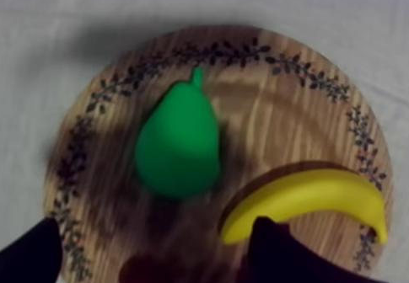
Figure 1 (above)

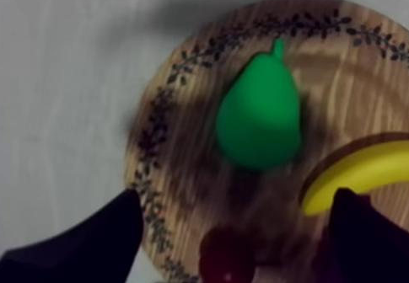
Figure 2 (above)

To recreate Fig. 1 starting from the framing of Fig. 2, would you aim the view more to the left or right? Right
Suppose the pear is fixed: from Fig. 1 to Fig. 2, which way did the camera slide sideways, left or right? Left
